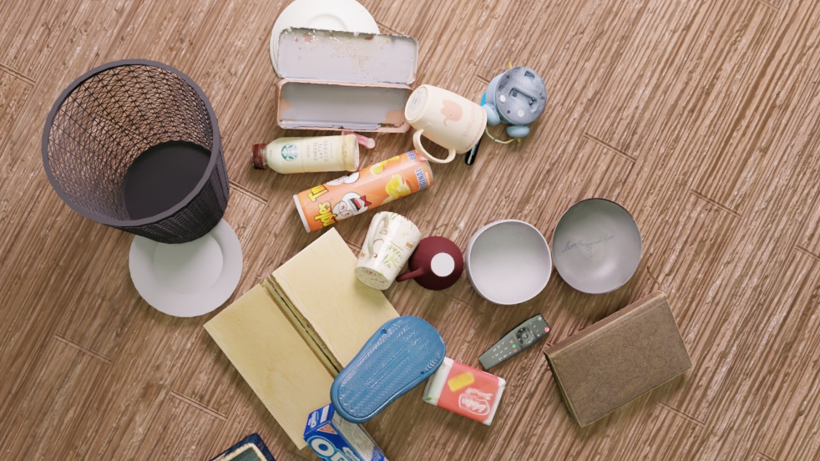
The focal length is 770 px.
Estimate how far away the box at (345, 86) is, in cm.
114.8
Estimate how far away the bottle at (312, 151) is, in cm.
117.9
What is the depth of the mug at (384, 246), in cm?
114.7
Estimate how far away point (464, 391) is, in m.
1.195
